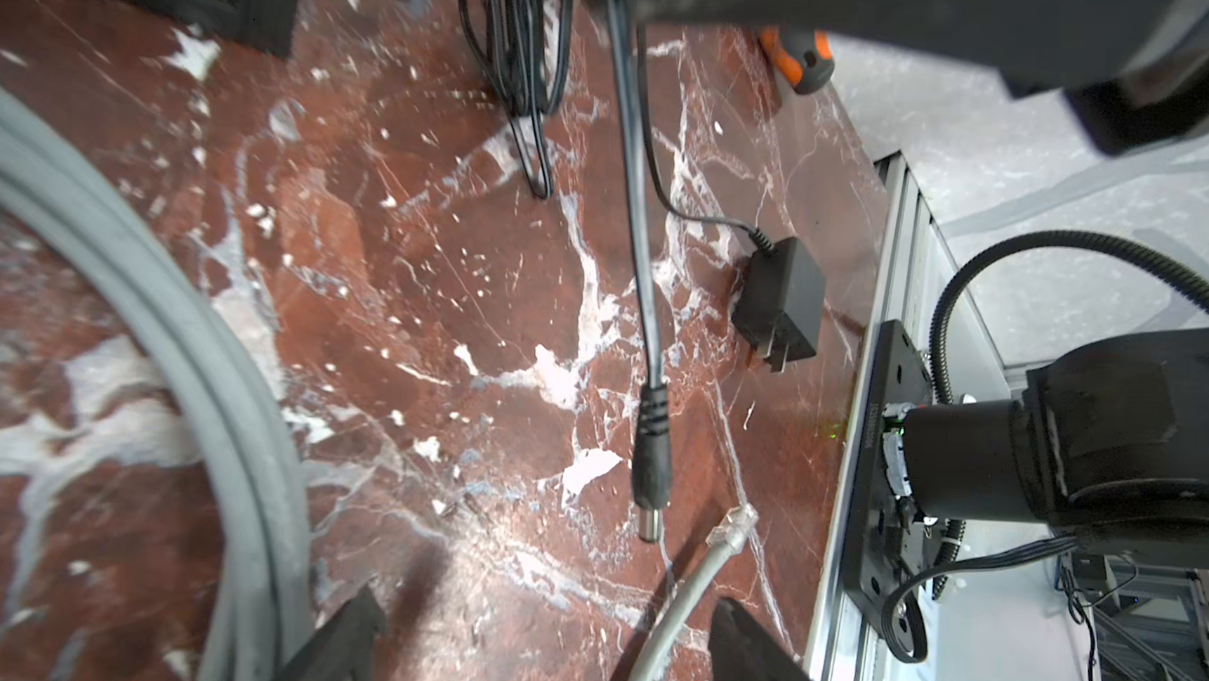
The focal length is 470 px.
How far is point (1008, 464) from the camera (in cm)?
24.0
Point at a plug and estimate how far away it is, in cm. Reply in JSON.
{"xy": [779, 308], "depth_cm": 22.4}
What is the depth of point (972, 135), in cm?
43.0
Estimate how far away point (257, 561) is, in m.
0.095
